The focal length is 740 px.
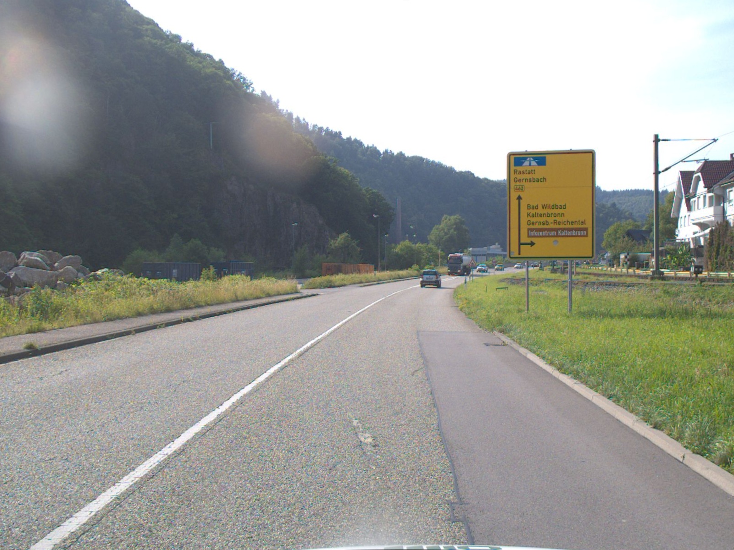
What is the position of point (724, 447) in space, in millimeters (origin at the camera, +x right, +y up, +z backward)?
(2884, -1329, -5862)

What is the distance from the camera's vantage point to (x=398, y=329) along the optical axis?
67.6ft

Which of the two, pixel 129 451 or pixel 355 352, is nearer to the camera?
pixel 129 451

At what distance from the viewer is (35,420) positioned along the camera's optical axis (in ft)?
25.4

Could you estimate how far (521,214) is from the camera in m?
21.4

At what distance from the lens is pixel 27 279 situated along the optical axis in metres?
23.3

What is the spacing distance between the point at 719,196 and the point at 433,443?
80486mm

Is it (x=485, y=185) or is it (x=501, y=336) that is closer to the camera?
(x=501, y=336)

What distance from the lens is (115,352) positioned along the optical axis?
45.5ft

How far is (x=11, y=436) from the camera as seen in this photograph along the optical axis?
22.9 ft

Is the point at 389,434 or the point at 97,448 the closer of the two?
the point at 97,448

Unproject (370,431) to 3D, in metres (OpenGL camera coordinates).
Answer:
(0.04, -1.48, -7.33)

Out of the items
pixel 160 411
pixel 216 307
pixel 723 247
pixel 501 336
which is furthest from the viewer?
pixel 723 247

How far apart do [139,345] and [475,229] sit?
10.4 m

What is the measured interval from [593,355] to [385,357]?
408cm

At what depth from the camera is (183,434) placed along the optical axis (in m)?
7.12

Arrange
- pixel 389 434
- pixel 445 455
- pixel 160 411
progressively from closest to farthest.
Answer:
1. pixel 445 455
2. pixel 389 434
3. pixel 160 411

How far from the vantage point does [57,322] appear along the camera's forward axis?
728 inches

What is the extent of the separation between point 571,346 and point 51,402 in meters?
8.60

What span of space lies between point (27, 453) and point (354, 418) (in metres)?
3.18

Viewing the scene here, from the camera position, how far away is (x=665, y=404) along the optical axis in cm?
761

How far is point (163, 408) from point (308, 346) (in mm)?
7062

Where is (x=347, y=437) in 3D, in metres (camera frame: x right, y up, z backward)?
(-0.19, -1.47, -7.07)
